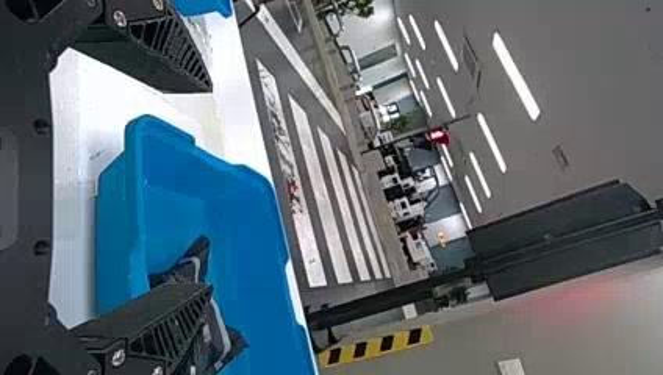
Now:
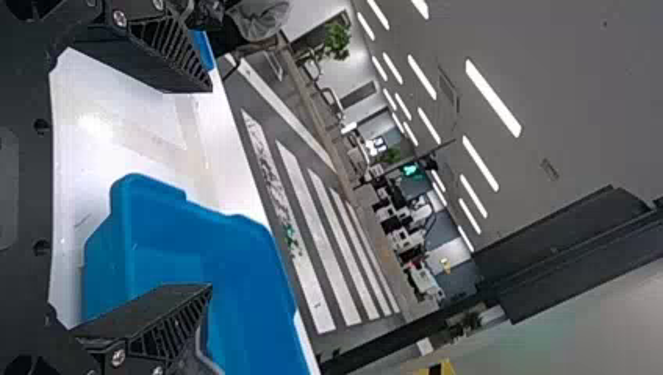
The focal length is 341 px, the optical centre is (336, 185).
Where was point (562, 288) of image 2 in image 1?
[548, 273]
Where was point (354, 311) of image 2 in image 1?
[346, 271]
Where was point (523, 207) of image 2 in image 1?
[527, 191]
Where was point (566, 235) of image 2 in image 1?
[563, 223]
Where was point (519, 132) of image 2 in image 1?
[537, 115]
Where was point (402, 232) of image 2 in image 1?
[404, 201]
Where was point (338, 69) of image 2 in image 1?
[360, 27]
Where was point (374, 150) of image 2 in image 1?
[386, 117]
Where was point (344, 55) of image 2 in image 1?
[369, 12]
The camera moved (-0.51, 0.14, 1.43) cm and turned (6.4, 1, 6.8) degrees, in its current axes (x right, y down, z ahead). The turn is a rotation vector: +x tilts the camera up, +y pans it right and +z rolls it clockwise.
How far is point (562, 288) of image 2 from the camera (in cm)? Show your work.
Match in image 1: (548, 273)
Lens distortion: small
With the camera's turn undone = (548, 273) rotated by (-6.4, -1, -6.8) degrees = (558, 287)
Disparity in x = 558 - 562 = -4 px, too small to triangulate
Depth by eye ~ 145.2 cm
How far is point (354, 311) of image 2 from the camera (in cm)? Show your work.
Match in image 1: (346, 271)
Lens distortion: small
With the camera's turn undone = (346, 271) rotated by (-6.4, -1, -6.8) degrees = (353, 311)
Disparity in x = 353 - 354 = -1 px, too small to triangulate
Depth by eye ~ 361.5 cm
